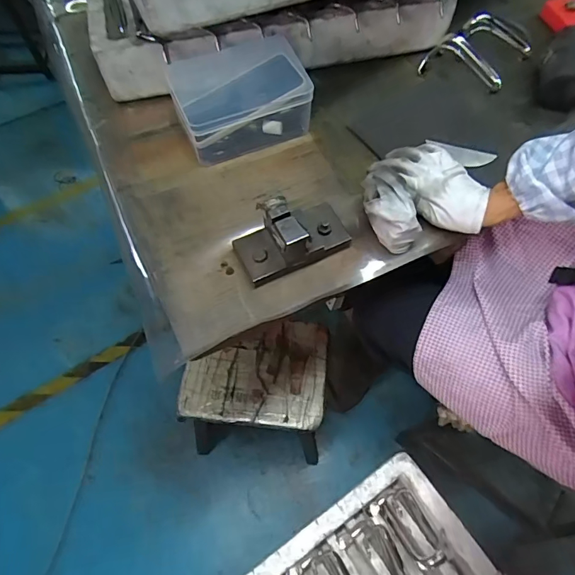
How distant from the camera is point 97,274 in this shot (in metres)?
1.45

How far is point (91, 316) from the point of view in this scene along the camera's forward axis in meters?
1.39

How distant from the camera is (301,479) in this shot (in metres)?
1.16

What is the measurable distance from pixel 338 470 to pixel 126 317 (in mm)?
770

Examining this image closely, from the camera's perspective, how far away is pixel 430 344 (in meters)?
0.59

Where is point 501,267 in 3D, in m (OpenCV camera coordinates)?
(0.311, -0.030, 0.621)

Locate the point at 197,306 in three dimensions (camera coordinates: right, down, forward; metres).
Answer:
(-0.102, 0.021, 0.504)

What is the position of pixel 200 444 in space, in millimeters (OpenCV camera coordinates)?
(-236, 428, 1217)

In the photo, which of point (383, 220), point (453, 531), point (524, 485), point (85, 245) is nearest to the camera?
point (383, 220)

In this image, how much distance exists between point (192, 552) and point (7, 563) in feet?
1.50

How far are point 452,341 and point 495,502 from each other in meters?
0.77

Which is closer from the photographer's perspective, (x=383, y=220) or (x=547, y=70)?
(x=383, y=220)

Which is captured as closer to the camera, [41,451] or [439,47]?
[439,47]

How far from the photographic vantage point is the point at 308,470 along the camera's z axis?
1171 mm

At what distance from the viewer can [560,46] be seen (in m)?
0.63

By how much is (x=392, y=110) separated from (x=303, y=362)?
501 millimetres

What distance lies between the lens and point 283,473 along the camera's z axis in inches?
46.13

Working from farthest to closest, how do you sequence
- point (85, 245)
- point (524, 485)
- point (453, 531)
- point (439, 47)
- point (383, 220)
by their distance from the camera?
point (85, 245) > point (524, 485) > point (439, 47) > point (453, 531) > point (383, 220)

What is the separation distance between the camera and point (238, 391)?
867 millimetres

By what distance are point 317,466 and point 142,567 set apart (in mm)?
470

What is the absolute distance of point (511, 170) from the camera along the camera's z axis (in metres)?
0.50

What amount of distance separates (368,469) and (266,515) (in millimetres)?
282

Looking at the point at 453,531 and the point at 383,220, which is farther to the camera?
the point at 453,531
